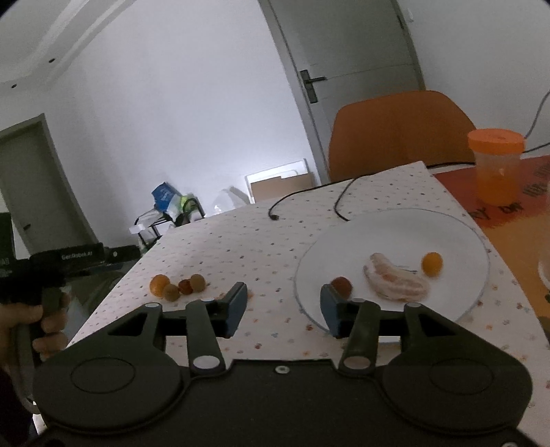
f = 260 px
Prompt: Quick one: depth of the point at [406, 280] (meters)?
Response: 0.23 m

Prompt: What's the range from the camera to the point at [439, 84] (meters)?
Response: 1.10 m

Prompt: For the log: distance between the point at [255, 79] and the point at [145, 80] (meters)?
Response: 0.92 m

